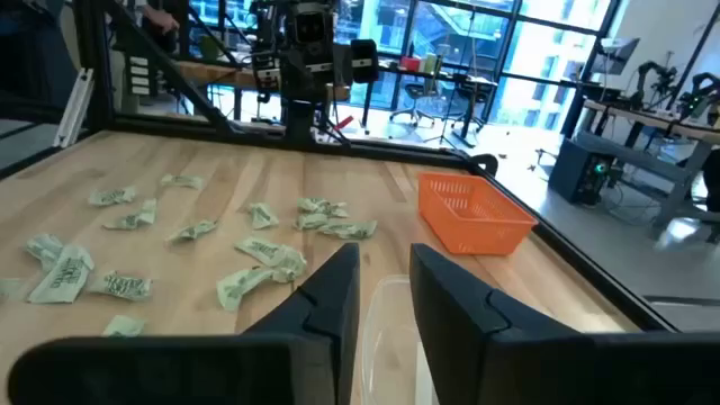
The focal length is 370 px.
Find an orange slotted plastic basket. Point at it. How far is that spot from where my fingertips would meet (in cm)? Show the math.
Where the fingertips would meet: pixel (394, 263), depth ≈ 10.9 cm
Orange slotted plastic basket: pixel (480, 225), depth ≈ 43.2 cm
Forward = object depth − fingertip depth = 43.2 − 10.9 = 32.3 cm
Right of the fingertips ≈ 13.3 cm
Down from the fingertips ≈ 1.1 cm
Distance = √(forward² + right² + down²) = √(32.3² + 13.3² + 1.1²) = 34.9 cm
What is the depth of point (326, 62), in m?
0.538
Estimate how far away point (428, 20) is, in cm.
401.9
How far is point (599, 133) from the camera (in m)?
3.452
